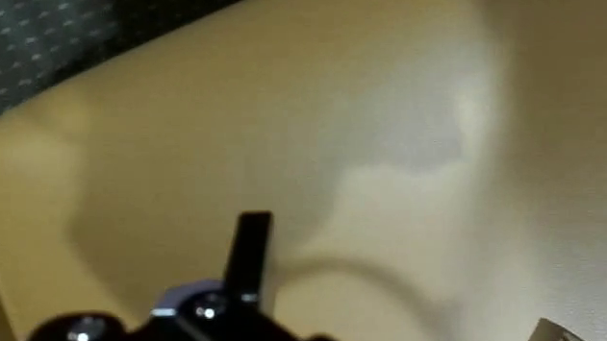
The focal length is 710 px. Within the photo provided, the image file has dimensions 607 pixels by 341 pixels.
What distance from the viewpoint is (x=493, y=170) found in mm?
378

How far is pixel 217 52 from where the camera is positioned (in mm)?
423

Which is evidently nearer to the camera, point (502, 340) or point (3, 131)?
point (502, 340)

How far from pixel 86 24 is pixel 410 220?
676 millimetres

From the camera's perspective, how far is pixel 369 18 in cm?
40.5

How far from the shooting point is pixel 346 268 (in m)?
0.39

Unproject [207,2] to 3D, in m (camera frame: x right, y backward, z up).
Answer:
(-0.121, -0.899, 0.213)

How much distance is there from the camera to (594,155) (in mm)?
369

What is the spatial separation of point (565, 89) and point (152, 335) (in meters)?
0.32

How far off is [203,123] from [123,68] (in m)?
0.07

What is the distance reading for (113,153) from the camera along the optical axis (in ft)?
1.39

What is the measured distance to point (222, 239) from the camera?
403 mm

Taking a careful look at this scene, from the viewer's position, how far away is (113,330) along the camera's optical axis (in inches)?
4.32

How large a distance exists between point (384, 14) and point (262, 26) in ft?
0.24

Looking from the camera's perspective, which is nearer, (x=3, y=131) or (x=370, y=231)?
(x=370, y=231)

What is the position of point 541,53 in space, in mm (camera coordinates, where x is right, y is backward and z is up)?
(131, -382, 65)

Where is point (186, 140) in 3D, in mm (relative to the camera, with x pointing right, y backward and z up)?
(-68, -415, 17)

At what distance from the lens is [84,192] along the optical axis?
0.42 metres

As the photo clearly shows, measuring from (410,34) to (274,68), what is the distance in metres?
0.08
